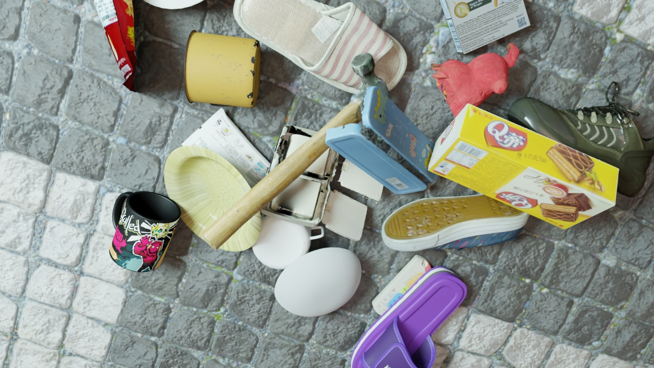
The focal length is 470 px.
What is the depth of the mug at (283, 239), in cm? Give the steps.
Endpoints: (261, 223), (324, 235)
True span ≈ 10.2 cm
Span in pixels = √((324 - 261)² + (235 - 223)²) = 64 px
Depth = focal length · true span / span in pixels = 470 · 10.2 / 64 = 74.9 cm
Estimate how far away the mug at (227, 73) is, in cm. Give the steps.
Endpoints: (222, 34), (222, 105)
True span ≈ 10.2 cm
Span in pixels = 105 - 34 = 71 px
Depth = focal length · true span / span in pixels = 470 · 10.2 / 71 = 67.5 cm
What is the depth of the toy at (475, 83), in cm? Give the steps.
Endpoints: (432, 77), (519, 54)
True span ≈ 13.0 cm
Span in pixels = √((519 - 432)² + (77 - 54)²) = 90 px
Depth = focal length · true span / span in pixels = 470 · 13.0 / 90 = 67.9 cm
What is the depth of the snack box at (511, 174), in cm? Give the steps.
Endpoints: (441, 133), (613, 206)
True span ≈ 26.8 cm
Span in pixels = √((613 - 441)² + (206 - 133)²) = 187 px
Depth = focal length · true span / span in pixels = 470 · 26.8 / 187 = 67.4 cm
